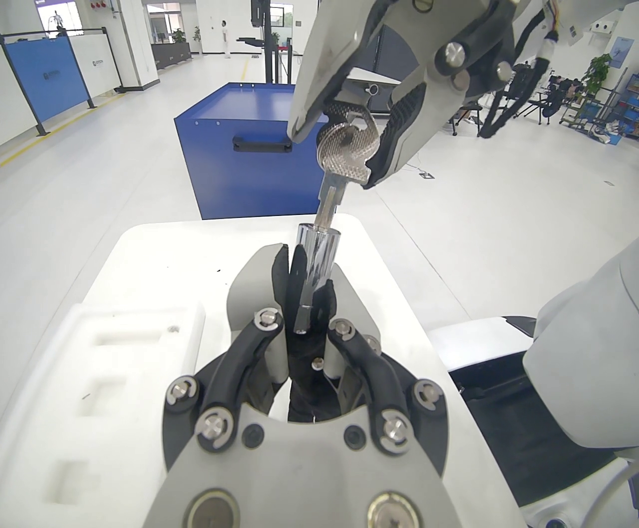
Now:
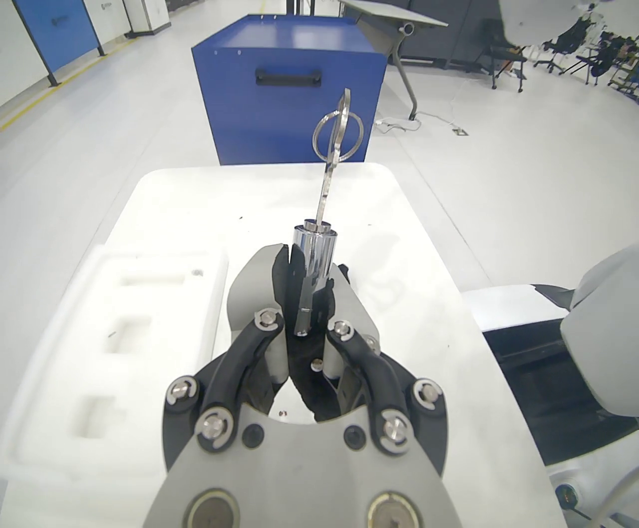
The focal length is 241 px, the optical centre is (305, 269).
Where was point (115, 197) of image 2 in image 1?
[97, 244]
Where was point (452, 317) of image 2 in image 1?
[421, 360]
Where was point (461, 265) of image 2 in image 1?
[438, 299]
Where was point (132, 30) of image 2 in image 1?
[121, 85]
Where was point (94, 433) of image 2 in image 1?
[67, 499]
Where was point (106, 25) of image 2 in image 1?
[97, 80]
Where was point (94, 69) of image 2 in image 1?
[83, 120]
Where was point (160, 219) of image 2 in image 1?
[140, 274]
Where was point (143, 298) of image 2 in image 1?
[119, 358]
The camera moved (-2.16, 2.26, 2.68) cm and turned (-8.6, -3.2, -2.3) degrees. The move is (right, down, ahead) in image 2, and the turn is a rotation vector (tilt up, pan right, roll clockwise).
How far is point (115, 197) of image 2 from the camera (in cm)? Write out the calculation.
Match in image 1: (97, 244)
Lens distortion: too large to triangulate
Estimated depth ≈ 142.3 cm
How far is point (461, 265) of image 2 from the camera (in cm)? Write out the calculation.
Match in image 1: (438, 299)
Lens distortion: small
With the camera's turn undone = (438, 299) rotated by (8.6, 3.2, 2.3) degrees = (454, 269)
Disparity in x = 454 - 461 = -7 px, too small to triangulate
Estimated depth ≈ 123.2 cm
